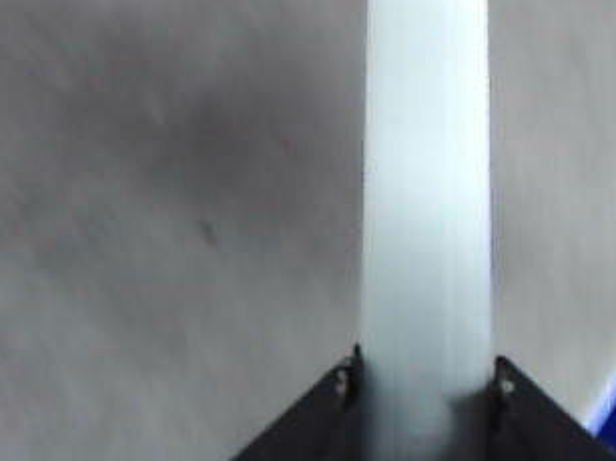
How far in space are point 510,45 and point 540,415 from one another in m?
0.256

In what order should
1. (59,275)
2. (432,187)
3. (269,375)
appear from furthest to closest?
1. (59,275)
2. (269,375)
3. (432,187)

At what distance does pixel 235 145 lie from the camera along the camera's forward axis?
357mm

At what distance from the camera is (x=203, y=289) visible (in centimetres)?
35.2

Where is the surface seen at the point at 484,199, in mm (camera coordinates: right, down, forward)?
(23, -4, 115)

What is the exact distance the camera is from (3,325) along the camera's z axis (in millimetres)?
366

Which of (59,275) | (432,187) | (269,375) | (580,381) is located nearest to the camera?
(432,187)

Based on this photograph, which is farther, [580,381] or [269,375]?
[269,375]

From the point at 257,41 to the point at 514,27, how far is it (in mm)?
101

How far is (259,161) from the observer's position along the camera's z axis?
1.163 ft

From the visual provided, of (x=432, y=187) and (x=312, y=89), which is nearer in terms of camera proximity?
(x=432, y=187)

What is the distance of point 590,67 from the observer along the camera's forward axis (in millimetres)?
332

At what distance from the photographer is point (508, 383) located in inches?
4.62

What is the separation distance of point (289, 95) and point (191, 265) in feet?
0.247

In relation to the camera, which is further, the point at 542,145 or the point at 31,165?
the point at 31,165

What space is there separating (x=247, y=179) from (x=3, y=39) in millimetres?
118

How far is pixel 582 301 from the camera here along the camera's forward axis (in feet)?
1.052

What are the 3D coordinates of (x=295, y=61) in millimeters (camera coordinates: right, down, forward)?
(-5, -66, 357)

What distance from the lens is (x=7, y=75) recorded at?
38.2 centimetres

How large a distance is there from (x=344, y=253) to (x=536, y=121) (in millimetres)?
88

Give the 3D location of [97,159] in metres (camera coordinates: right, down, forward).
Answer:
(-0.081, -0.028, 0.368)

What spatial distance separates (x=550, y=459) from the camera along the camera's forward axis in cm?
9.7

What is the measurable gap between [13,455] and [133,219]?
9.7 centimetres
